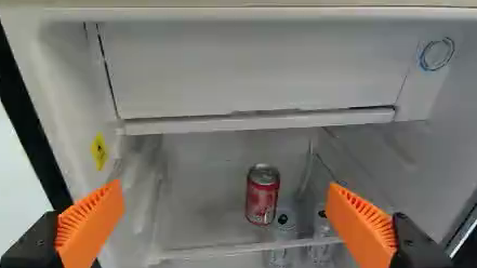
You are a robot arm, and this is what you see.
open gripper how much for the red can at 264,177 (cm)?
Maybe 5.2 cm.
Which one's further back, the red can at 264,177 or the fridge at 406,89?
The red can, it's more distant.
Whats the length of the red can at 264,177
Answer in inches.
I'd say 4.4 in.
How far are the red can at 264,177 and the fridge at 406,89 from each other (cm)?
Close to 23.9 cm.
